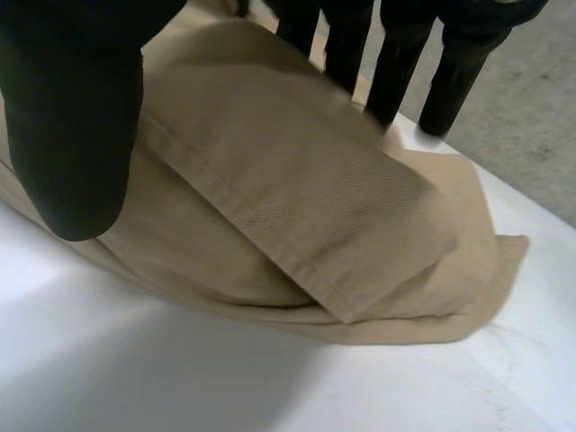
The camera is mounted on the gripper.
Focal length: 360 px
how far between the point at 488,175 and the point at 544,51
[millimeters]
The direct distance between the point at 488,175 and the point at 544,51 works out to 209 mm.
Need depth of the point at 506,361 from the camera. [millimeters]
The point at 506,361 is at a depth of 197 mm.
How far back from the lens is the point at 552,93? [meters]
The distance between the lens and the point at 552,93 is 0.566 m.
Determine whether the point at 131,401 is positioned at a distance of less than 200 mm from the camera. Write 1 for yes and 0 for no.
1
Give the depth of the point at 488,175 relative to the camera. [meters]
In camera coordinates, the point at 488,175 has a depth of 0.606 m.
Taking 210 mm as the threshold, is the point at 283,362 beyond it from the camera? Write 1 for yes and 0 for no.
0
